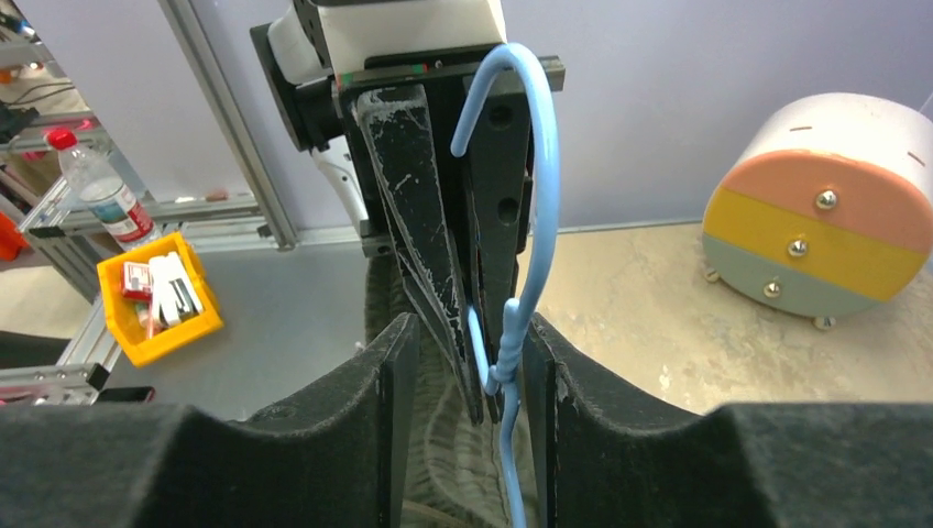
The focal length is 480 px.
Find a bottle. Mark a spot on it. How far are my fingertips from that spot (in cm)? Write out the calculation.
Where the fingertips would meet: pixel (470, 320), depth ≈ 15.0 cm
Bottle: pixel (91, 178), depth ≈ 72.8 cm
Forward = object depth - fingertip depth = 72.8 - 15.0 = 57.8 cm
Right of the fingertips ≈ -59.0 cm
Down from the fingertips ≈ -15.9 cm
Straight-line distance = √(forward² + right² + down²) = √(57.8² + (-59.0)² + (-15.9)²) = 84.1 cm
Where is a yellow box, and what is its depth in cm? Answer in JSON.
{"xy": [144, 351], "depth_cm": 63.7}
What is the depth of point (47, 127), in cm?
117.7
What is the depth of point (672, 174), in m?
0.800
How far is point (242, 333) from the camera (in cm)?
69.7
